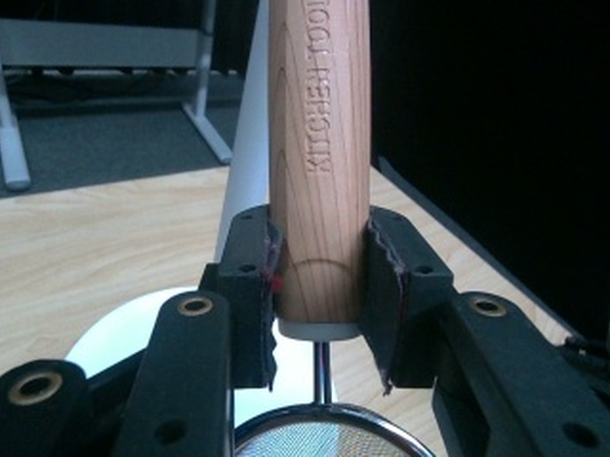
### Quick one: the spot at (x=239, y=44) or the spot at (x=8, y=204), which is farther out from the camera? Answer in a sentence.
In this photo, of the spot at (x=8, y=204) and the spot at (x=239, y=44), the more distant one is the spot at (x=239, y=44).

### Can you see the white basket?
No.

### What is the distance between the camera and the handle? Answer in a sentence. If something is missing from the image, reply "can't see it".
The handle lies at roughly 9.6cm from the camera.

